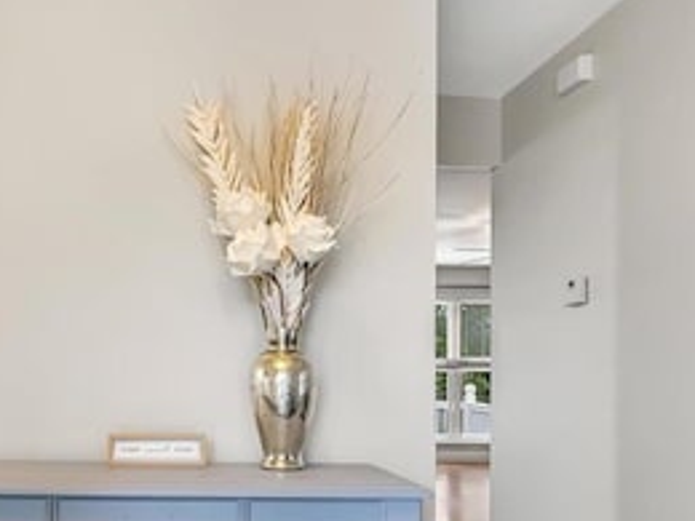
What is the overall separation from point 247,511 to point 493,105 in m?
3.22

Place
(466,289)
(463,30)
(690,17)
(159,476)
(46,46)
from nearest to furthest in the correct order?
(159,476) → (46,46) → (690,17) → (463,30) → (466,289)

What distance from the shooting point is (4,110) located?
263 centimetres

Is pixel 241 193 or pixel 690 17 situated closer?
pixel 241 193

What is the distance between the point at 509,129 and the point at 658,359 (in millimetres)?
1747

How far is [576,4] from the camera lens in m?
3.82

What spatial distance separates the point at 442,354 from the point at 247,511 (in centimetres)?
1055

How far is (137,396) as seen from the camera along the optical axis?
2.62m

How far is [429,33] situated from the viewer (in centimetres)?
291

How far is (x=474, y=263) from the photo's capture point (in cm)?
1164

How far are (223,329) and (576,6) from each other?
2.02 m

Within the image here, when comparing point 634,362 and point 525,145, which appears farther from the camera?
point 525,145

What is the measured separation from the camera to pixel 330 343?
8.98ft

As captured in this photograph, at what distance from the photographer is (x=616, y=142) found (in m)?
3.79

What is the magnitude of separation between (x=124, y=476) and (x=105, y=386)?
1.58ft

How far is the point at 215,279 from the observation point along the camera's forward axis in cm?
270

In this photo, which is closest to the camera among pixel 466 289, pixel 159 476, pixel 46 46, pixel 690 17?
pixel 159 476

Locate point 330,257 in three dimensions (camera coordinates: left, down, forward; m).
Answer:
(0.06, 0.00, 2.76)

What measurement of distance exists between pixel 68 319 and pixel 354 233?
2.92 feet

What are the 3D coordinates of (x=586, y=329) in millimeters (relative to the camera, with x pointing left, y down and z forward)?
(-945, 300, 3988)

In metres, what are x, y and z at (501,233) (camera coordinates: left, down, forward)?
(-0.74, -0.12, 4.90)

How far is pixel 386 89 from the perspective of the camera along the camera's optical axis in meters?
2.86

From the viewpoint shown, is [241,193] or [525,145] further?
[525,145]
